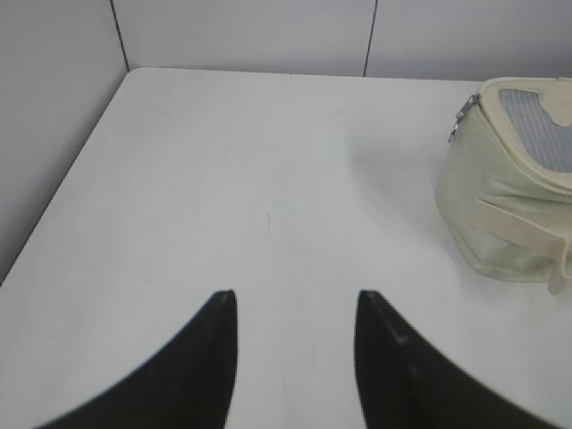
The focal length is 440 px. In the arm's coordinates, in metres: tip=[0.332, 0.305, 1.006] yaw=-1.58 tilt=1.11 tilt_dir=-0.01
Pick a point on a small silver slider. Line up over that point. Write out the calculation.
Small silver slider: pixel (462, 115)
Going straight down, the gripper lands: below the picture
Gap right in the picture ≈ 0.171 m
Gap up in the picture ≈ 0.306 m
Picture right, in the arm's axes = (cos(yaw), sin(yaw)) = (cos(-1.58), sin(-1.58)) = (-0.009, -1.000)
Picture up, in the arm's axes = (-sin(yaw), cos(yaw)) = (1.000, -0.009)
Move = gap right × picture right + gap up × picture up = 0.171 × (-0.009, -1.000) + 0.306 × (1.000, -0.009) = (0.304, -0.174) m
Target = tip + move = (0.332, 0.305) + (0.304, -0.174) = (0.636, 0.131) m
Distance to move = √(0.304² + (-0.174)²) = 0.350 m
Already lined up (within 0.02 m)? 0.350 ≥ 0.02, so no
